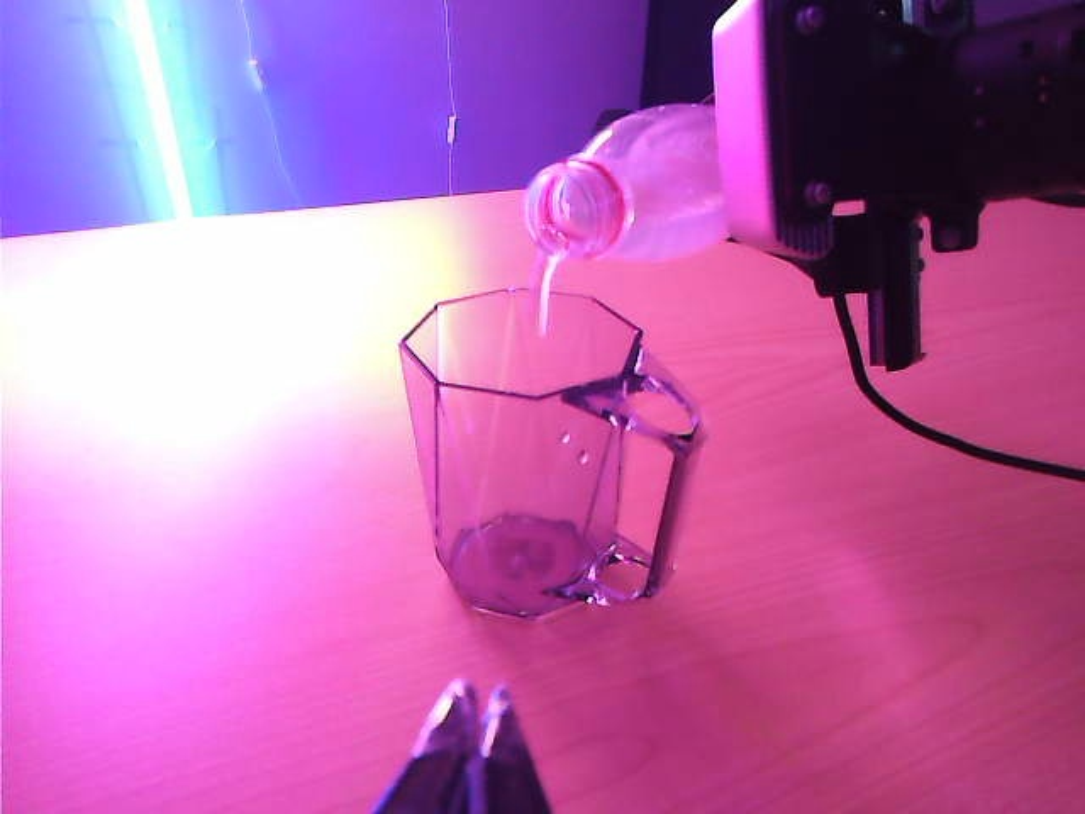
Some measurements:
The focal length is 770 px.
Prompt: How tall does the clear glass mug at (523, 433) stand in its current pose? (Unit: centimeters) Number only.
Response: 10.2

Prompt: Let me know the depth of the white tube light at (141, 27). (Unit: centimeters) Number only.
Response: 150.5

